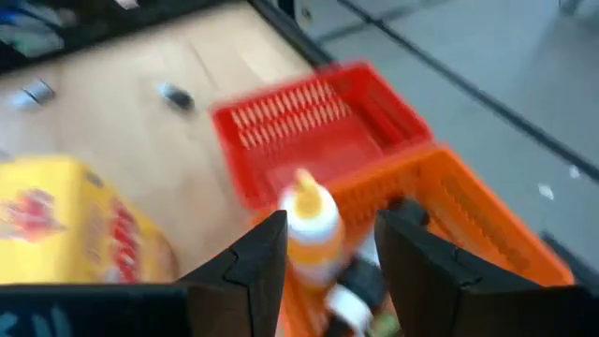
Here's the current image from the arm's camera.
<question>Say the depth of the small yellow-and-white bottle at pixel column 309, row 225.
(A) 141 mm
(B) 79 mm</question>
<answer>A</answer>
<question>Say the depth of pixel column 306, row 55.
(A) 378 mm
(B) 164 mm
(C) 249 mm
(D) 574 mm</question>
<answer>A</answer>
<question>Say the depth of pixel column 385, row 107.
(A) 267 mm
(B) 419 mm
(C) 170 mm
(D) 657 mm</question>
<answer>A</answer>
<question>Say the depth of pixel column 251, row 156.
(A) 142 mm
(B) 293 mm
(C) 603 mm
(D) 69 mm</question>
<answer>B</answer>
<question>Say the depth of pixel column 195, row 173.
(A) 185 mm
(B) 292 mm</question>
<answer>B</answer>
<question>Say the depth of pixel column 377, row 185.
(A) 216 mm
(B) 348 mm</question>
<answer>A</answer>
